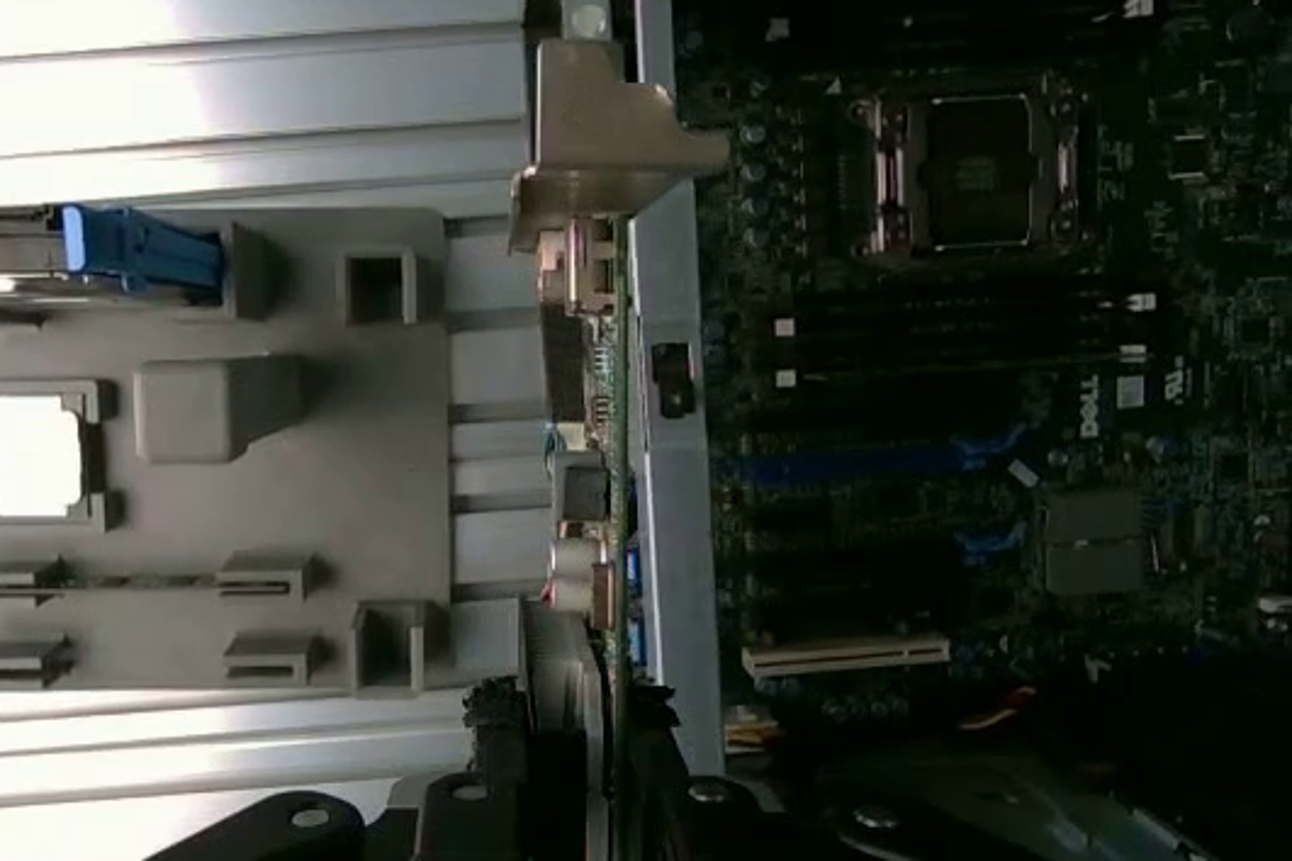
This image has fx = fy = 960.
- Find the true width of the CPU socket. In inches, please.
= 3.3
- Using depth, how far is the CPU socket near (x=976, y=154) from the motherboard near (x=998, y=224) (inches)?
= 1.2
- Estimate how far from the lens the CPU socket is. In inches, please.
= 15.2
